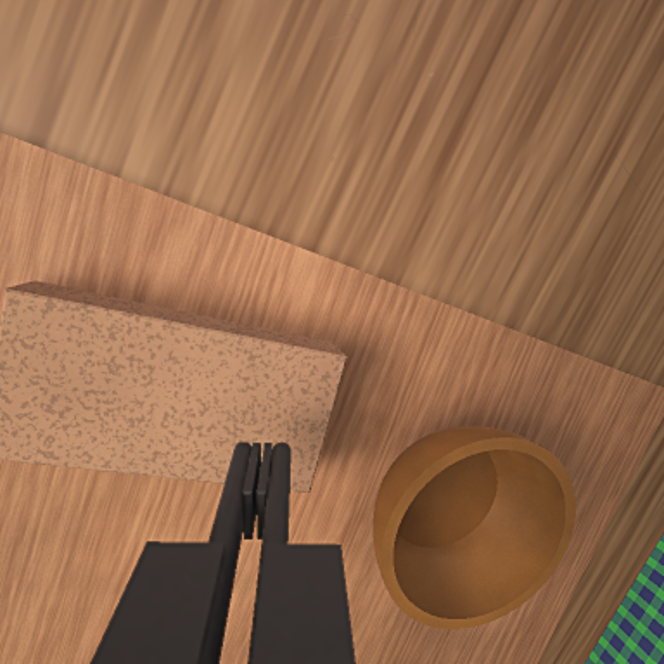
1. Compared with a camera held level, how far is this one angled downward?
69°
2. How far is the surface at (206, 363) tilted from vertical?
90°
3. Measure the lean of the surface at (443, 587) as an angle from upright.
18°
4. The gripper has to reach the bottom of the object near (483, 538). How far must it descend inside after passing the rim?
29 mm
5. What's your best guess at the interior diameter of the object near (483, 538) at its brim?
76 mm
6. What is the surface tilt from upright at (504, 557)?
19°
